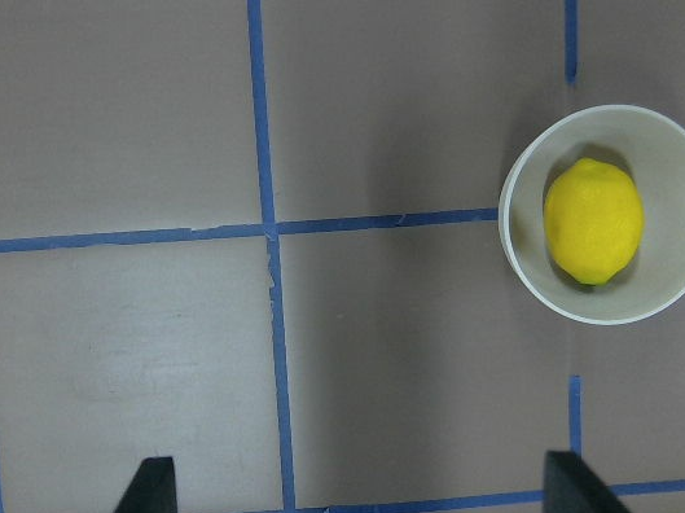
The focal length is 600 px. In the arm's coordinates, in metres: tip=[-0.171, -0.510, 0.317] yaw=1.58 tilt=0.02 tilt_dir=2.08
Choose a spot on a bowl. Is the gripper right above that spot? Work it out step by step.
Bowl: at (637, 139)
Going straight down, the gripper lands at: (318, 283)
Gap right in the picture ≈ 0.235 m
Gap up in the picture ≈ 0.109 m
Picture right, in the arm's axes = (cos(yaw), sin(yaw)) = (cos(1.58), sin(1.58)) = (-0.009, 1.000)
Picture up, in the arm's axes = (-sin(yaw), cos(yaw)) = (-1.000, -0.009)
Move = gap right × picture right + gap up × picture up = 0.235 × (-0.009, 1.000) + 0.109 × (-1.000, -0.009) = (-0.111, 0.234) m
Target = tip + move = (-0.171, -0.510) + (-0.111, 0.234) = (-0.282, -0.276) m
Length of the move = √((-0.111)² + 0.234²) = 0.259 m
Lined up (within 0.02 m)? 0.259 ≥ 0.02, so no
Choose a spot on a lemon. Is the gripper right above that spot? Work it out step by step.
Lemon: at (595, 219)
Going straight down, the gripper lands at: (318, 283)
Gap right in the picture ≈ 0.197 m
Gap up in the picture ≈ 0.051 m
Picture right, in the arm's axes = (cos(yaw), sin(yaw)) = (cos(1.58), sin(1.58)) = (-0.009, 1.000)
Picture up, in the arm's axes = (-sin(yaw), cos(yaw)) = (-1.000, -0.009)
Move = gap right × picture right + gap up × picture up = 0.197 × (-0.009, 1.000) + 0.051 × (-1.000, -0.009) = (-0.053, 0.197) m
Target = tip + move = (-0.171, -0.510) + (-0.053, 0.197) = (-0.224, -0.313) m
Length of the move = √((-0.053)² + 0.197²) = 0.204 m
Lined up (within 0.02 m)? 0.204 ≥ 0.02, so no
